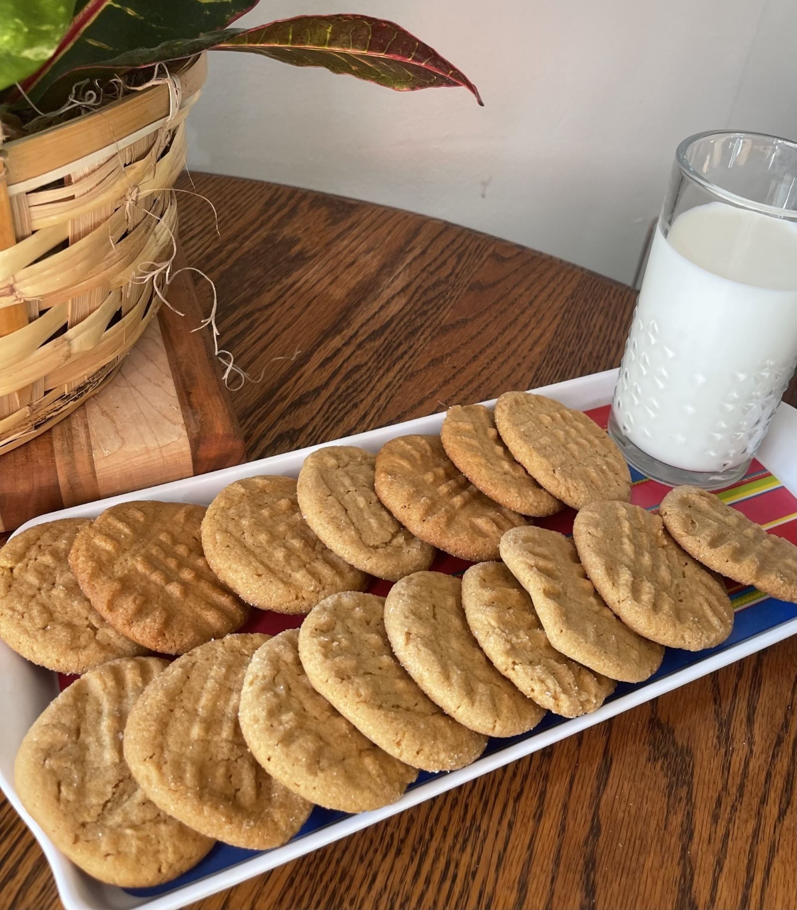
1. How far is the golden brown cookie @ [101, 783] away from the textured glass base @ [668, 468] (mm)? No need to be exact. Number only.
285
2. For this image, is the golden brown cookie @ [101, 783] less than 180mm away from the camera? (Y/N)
N.
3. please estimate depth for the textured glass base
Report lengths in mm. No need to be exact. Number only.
556
